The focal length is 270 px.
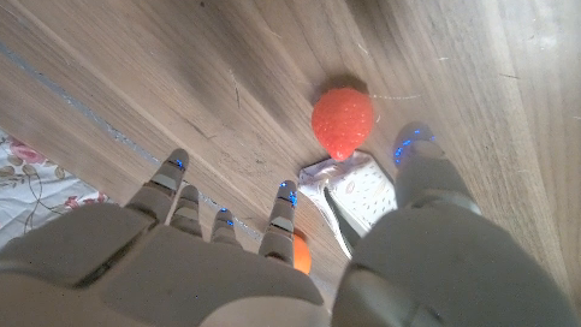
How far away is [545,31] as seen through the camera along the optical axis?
6.03 inches

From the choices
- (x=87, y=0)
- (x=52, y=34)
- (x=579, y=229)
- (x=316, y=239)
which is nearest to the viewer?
(x=87, y=0)

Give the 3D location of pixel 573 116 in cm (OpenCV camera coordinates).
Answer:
(16.5, -2.5, 18.1)

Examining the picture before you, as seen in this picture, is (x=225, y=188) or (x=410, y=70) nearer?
(x=410, y=70)

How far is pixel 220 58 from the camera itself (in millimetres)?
205

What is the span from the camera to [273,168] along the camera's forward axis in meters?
0.292

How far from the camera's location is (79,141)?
0.362m

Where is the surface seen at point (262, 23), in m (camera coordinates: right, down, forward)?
(-0.019, -0.083, 0.179)

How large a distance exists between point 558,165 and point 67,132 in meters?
0.522

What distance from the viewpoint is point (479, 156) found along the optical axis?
219mm

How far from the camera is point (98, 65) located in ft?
0.789

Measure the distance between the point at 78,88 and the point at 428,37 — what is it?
324 millimetres

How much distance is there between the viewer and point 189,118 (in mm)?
266

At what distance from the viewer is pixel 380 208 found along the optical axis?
0.254 meters

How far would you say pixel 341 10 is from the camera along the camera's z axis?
0.164 metres

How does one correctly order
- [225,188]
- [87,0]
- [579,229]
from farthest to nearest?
1. [225,188]
2. [579,229]
3. [87,0]

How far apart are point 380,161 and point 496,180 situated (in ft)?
0.282

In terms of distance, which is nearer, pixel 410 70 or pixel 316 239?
pixel 410 70

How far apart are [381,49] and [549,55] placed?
0.081 meters

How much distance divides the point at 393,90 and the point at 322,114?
51 mm

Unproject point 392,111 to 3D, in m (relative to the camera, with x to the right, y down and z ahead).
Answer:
(0.072, -0.034, 0.206)
